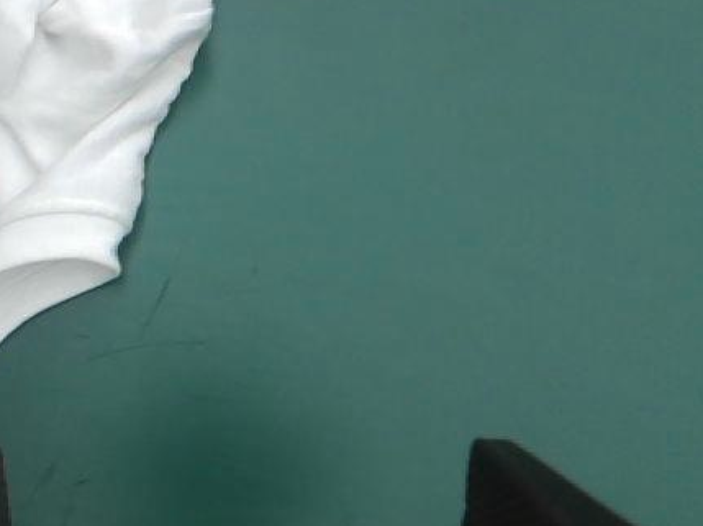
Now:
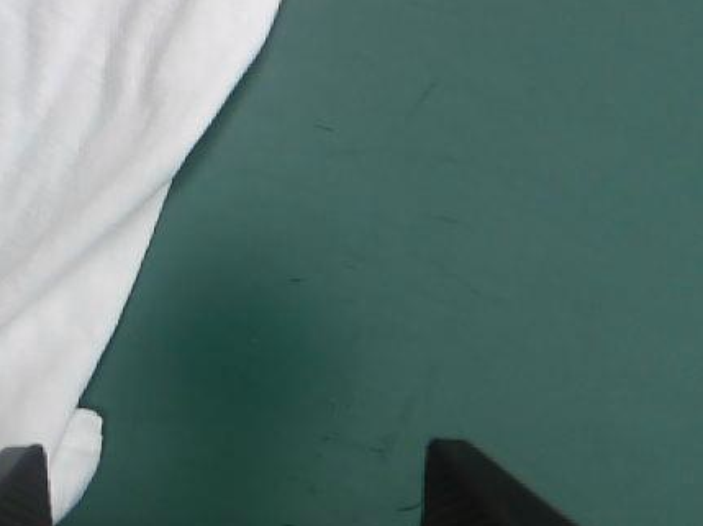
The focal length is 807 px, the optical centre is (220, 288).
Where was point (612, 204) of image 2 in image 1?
[343, 352]
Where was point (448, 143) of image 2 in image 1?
[189, 327]
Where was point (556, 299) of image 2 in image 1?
[314, 447]
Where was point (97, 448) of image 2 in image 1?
out of view
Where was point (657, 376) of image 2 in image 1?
[422, 500]
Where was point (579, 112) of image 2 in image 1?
[296, 278]
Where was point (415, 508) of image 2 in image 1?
out of view
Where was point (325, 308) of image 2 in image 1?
[107, 501]
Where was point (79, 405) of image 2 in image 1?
out of view
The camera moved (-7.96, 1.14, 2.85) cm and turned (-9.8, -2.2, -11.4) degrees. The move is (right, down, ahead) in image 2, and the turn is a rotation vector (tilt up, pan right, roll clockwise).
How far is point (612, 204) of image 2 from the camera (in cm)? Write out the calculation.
Match in image 1: (343, 352)
Lens distortion: small
With the camera's turn undone = (343, 352) rotated by (9.8, 2.2, 11.4) degrees = (373, 241)
Parallax in x = 373 − 612 = -239 px
Pixels from centre = 373 − 220 = 153 px
Depth = (focal length × move right − pixels from centre × move ahead) / parallax = (807 × (-7.96) − 153 × 2.85) / (-239) = (-6423.72 − 436.05) / (-239) = -6859.77 / (-239) = 28.7 cm
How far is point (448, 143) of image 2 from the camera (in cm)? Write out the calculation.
Match in image 1: (189, 327)
Lens distortion: small
With the camera's turn undone = (189, 327) rotated by (9.8, 2.2, 11.4) degrees = (226, 185)
Parallax in x = 226 − 448 = -222 px
Pixels from centre = 226 − 220 = 6 px
Depth = (focal length × move right − pixels from centre × move ahead) / parallax = (807 × (-7.96) − 6 × 2.85) / (-222) = (-6423.72 − 17.1) / (-222) = -6440.82 / (-222) = 29.0 cm
